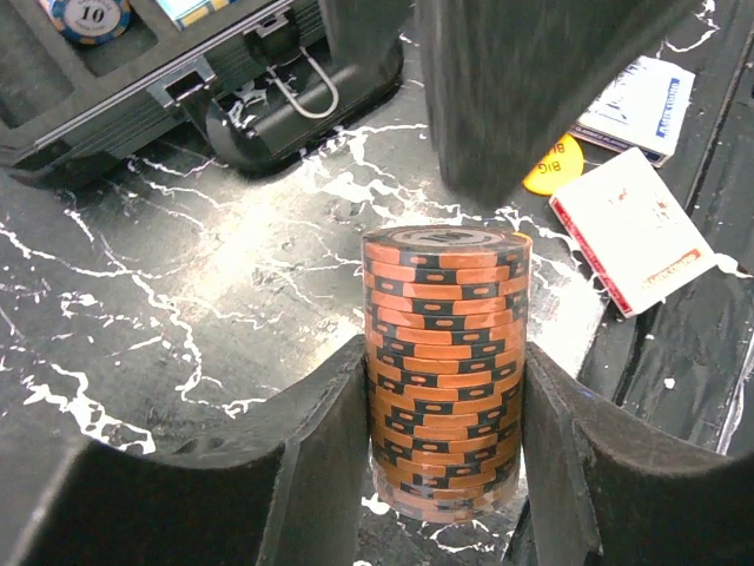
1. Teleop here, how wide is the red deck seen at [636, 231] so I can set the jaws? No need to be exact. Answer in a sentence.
The span of the red deck seen at [636, 231] from edge to edge is 3 inches.
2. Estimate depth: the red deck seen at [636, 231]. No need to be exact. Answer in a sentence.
The camera is separated from the red deck seen at [636, 231] by 12 inches.
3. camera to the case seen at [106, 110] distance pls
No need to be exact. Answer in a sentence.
Relative to the camera, the case seen at [106, 110] sits at a depth of 11 inches.
